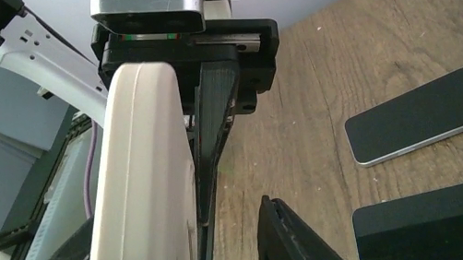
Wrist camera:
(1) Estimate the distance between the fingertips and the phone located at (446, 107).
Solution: 0.379 meters
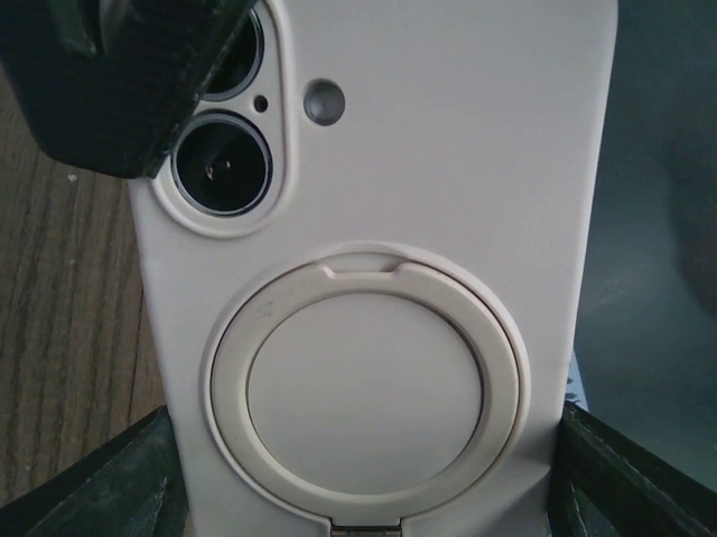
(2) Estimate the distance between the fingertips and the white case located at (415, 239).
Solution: 0.046 meters
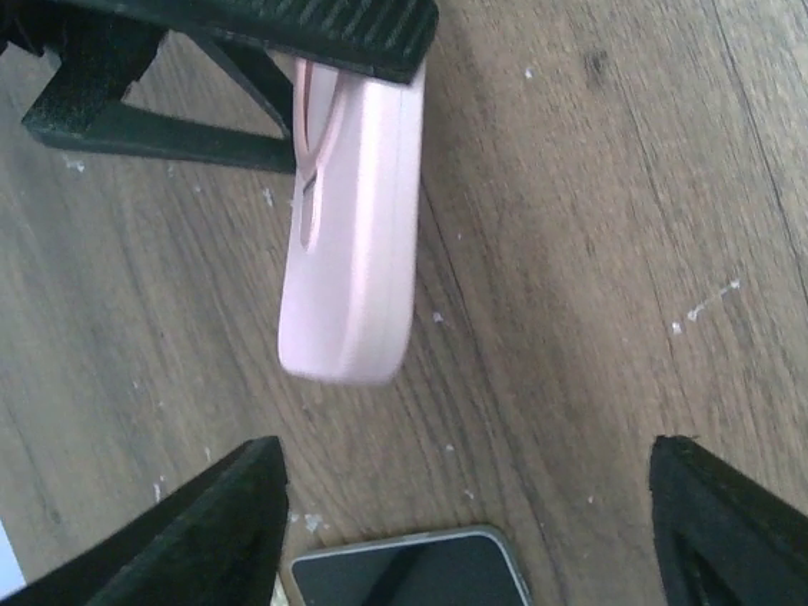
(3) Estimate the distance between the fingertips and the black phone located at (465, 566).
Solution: 0.225 meters
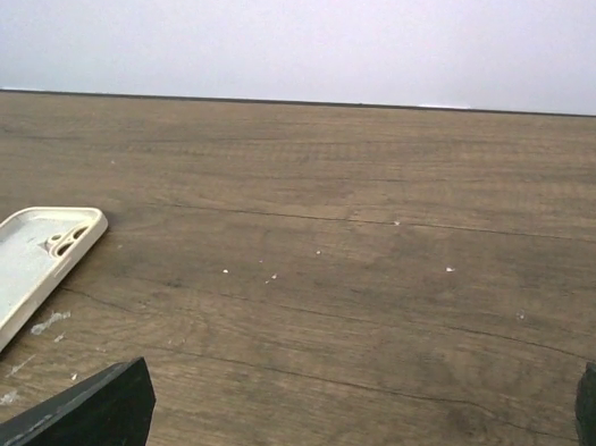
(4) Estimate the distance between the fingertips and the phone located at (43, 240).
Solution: 0.317 meters
